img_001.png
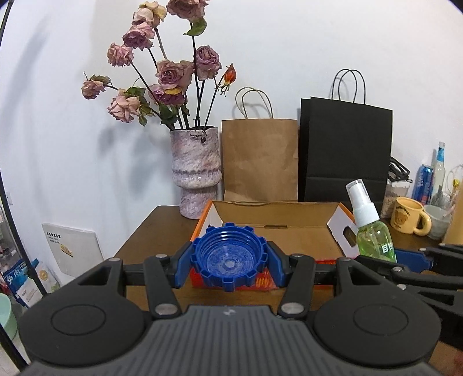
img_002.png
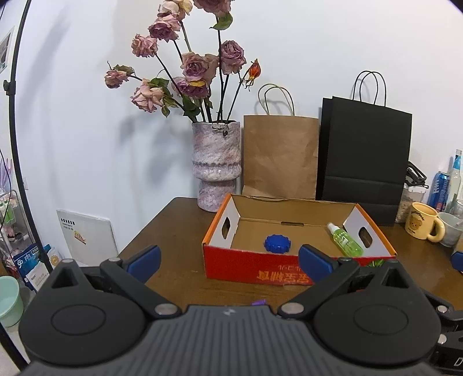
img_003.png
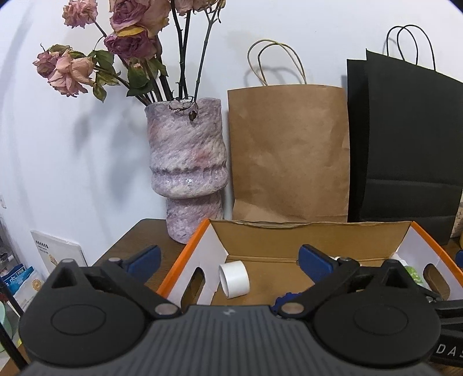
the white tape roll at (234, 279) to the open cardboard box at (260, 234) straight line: 9.3 cm
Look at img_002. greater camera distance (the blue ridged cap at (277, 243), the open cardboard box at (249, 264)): the blue ridged cap
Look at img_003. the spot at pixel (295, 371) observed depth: 3.4 cm
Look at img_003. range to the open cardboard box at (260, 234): 30.5 cm
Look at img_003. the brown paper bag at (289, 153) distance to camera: 33.5 cm
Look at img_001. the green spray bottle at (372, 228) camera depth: 15.1 cm
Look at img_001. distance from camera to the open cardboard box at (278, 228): 53.2 cm
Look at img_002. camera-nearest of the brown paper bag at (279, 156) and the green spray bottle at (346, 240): the green spray bottle
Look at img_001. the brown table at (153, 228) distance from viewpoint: 53.5 cm
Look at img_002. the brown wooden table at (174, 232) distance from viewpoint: 49.4 cm
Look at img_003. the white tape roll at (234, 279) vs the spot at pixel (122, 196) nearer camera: the white tape roll at (234, 279)
